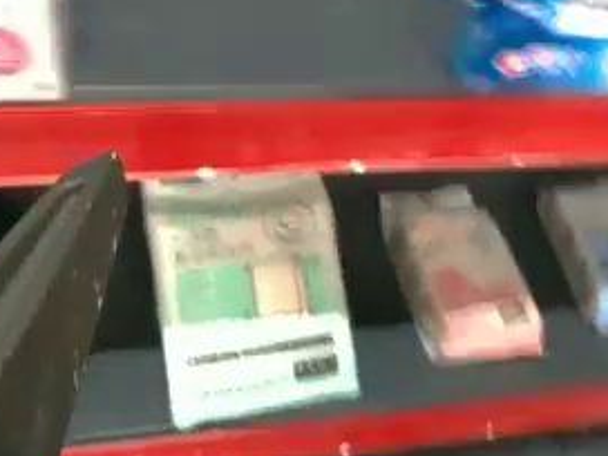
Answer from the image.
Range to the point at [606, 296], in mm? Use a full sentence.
The depth of the point at [606, 296] is 768 mm.
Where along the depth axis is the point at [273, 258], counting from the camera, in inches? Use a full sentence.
In camera coordinates, the point at [273, 258] has a depth of 27.0 in.
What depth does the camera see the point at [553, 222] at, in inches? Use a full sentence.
The depth of the point at [553, 222] is 33.3 in.
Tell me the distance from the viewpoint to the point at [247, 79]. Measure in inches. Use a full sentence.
The point at [247, 79] lies at roughly 15.1 in from the camera.
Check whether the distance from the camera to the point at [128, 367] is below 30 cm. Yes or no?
no
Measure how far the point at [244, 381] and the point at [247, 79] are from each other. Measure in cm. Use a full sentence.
A straight line from the point at [244, 381] to the point at [247, 79] would be 34.9 cm long.
